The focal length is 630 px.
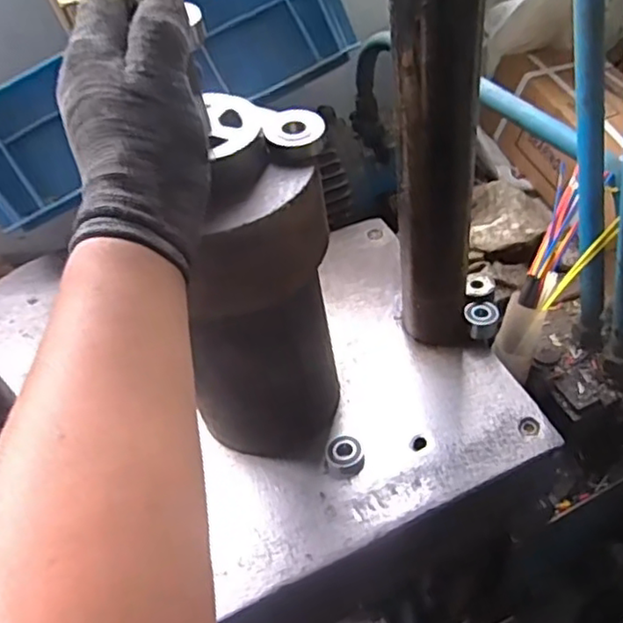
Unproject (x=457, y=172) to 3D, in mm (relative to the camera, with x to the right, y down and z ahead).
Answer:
(122, -111, 515)

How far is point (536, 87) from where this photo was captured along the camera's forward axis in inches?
43.02

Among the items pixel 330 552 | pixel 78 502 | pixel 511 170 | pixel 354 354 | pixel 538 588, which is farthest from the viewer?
pixel 511 170

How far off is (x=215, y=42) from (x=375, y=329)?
343 millimetres

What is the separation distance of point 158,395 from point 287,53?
55.7 centimetres

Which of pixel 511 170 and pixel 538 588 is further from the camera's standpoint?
pixel 511 170

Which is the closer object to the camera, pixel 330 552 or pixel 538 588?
pixel 330 552

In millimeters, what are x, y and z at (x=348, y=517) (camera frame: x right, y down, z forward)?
(33, 177, 520)

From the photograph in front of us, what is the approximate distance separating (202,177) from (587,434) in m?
0.60

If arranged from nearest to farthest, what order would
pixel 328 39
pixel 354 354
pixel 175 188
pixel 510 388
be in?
pixel 175 188
pixel 510 388
pixel 354 354
pixel 328 39

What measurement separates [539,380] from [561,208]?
19.6 cm

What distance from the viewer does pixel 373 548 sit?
34.02 inches

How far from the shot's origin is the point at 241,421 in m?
0.54

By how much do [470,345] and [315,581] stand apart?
0.44 metres

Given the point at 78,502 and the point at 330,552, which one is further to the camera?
the point at 330,552

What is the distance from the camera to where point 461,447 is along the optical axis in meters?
0.55

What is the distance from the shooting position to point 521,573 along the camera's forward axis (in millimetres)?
833

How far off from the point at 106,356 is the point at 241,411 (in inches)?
10.07

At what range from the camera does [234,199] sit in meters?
0.42

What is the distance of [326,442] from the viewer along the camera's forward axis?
56.7cm

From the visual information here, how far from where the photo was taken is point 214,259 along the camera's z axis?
0.41 meters

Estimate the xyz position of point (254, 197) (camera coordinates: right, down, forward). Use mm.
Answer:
(-32, -70, 420)

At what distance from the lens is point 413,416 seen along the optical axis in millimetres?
584
